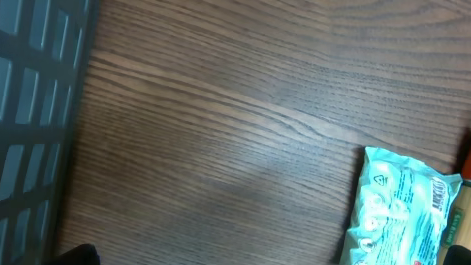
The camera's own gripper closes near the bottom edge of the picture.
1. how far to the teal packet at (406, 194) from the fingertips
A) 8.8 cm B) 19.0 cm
B)
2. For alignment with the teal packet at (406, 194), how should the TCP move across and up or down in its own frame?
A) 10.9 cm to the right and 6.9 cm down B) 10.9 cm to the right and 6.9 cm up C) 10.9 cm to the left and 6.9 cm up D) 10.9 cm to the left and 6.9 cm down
A)
